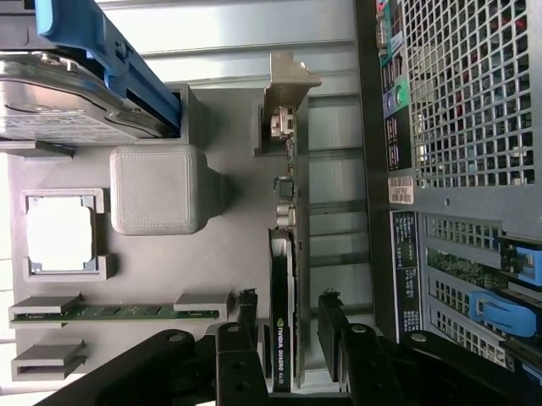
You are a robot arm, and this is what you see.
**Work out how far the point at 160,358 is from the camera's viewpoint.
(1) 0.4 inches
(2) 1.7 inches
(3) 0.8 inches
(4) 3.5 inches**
4

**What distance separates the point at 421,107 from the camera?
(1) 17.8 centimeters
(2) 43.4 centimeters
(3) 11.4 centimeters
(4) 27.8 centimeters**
1

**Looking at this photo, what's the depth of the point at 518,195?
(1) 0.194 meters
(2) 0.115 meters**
2

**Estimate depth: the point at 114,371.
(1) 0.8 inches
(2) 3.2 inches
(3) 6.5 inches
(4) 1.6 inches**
2

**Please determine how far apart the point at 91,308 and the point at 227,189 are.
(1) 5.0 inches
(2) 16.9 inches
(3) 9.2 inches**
1

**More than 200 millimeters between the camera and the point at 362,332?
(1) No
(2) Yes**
1

